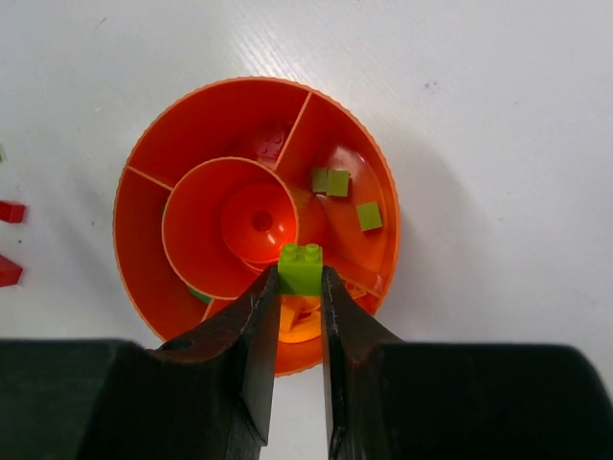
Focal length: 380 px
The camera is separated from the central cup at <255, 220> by 220 millimetres.
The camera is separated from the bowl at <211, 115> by 208 millimetres.
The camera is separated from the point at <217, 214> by 210 millimetres.
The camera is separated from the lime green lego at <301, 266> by 140 millimetres.
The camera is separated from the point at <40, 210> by 312 millimetres.
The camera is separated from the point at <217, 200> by 204 millimetres.
